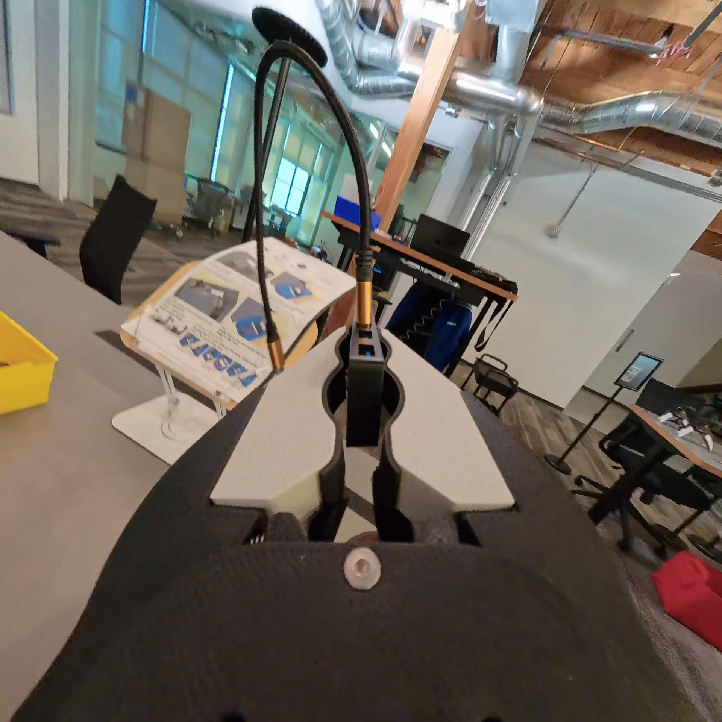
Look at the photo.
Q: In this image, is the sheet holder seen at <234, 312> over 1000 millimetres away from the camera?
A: nope
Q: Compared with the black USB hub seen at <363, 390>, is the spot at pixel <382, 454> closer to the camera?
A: yep
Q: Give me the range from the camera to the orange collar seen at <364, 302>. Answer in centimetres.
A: It's about 12.2 centimetres away.
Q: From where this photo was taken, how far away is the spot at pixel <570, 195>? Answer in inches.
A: 146.6 inches.
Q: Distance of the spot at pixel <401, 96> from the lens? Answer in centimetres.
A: Somewhere near 355.1 centimetres.
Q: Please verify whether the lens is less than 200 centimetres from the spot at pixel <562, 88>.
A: nope
